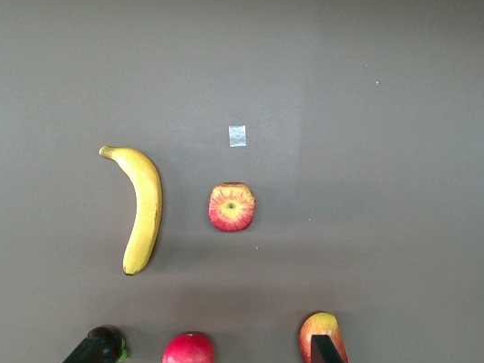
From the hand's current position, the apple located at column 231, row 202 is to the right.
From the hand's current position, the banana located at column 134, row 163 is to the left.
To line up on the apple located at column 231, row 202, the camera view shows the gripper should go up.
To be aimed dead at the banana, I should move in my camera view up.
